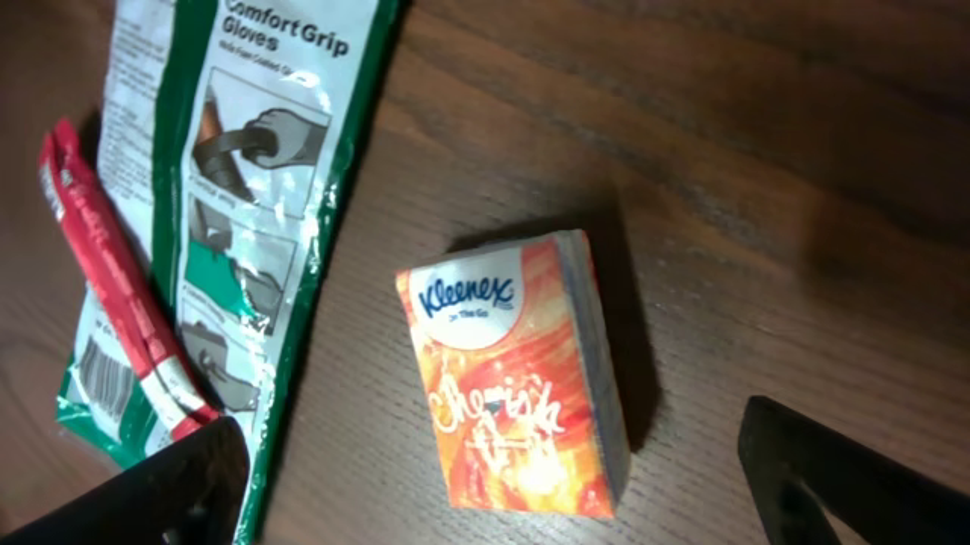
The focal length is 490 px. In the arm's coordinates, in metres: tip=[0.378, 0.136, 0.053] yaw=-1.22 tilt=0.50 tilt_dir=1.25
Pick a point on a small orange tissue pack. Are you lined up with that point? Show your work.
Small orange tissue pack: at (503, 311)
Spot straight below the gripper: (532, 392)
Offset right in the image ≈ -0.008 m
Offset up in the image ≈ 0.020 m
Image right, in the arm's axes = (cos(yaw), sin(yaw)) = (cos(-1.22), sin(-1.22)) = (0.344, -0.939)
Image up, in the arm's axes = (-sin(yaw), cos(yaw)) = (0.939, 0.344)
Move = offset right * image right + offset up * image up = -0.008 * (0.344, -0.939) + 0.020 * (0.939, 0.344) = (0.016, 0.014) m
Target = tip + move = (0.378, 0.136) + (0.016, 0.014) = (0.394, 0.150) m
Distance to move = sqrt(0.016^2 + 0.014^2) = 0.021 m
Lined up (within 0.02 m)? 0.021 >= 0.02, so no
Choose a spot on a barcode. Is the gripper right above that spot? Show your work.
Barcode: at (106, 376)
Spot straight below the gripper: (532, 392)
Offset right in the image ≈ -0.218 m
Offset up in the image ≈ -0.034 m, ignoring height (the point only appears above the landing spot because of the viewpoint)
Image right, in the arm's axes = (cos(yaw), sin(yaw)) = (cos(-1.22), sin(-1.22)) = (0.344, -0.939)
Image up, in the arm's axes = (-sin(yaw), cos(yaw)) = (0.939, 0.344)
Move = offset right * image right + offset up * image up = -0.218 * (0.344, -0.939) + (-0.034) * (0.939, 0.344) = (-0.107, 0.193) m
Target = tip + move = (0.378, 0.136) + (-0.107, 0.193) = (0.271, 0.329) m
Distance to move = sqrt((-0.107)^2 + 0.193^2) = 0.221 m
Lined up (within 0.02 m)? 0.221 >= 0.02, so no
